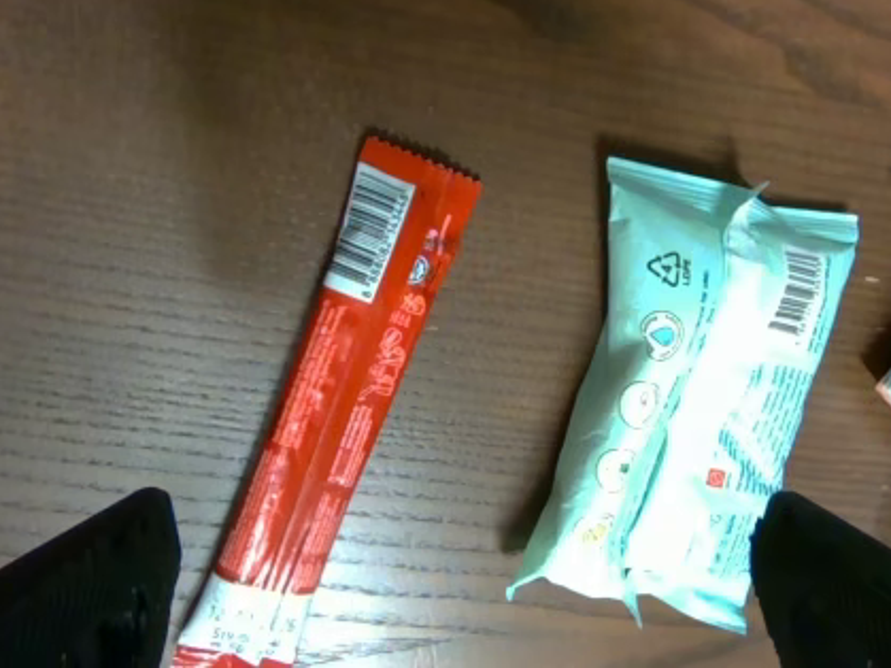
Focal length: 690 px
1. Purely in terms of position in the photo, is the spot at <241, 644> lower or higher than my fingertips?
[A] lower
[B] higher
[A] lower
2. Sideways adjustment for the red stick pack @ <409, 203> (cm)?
1.3 centimetres to the left
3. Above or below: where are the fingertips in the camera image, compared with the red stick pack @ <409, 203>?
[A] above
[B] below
[B] below
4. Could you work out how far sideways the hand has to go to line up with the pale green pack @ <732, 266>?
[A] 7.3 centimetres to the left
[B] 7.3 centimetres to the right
[B] 7.3 centimetres to the right
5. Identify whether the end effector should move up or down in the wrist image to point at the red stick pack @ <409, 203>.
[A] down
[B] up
[B] up
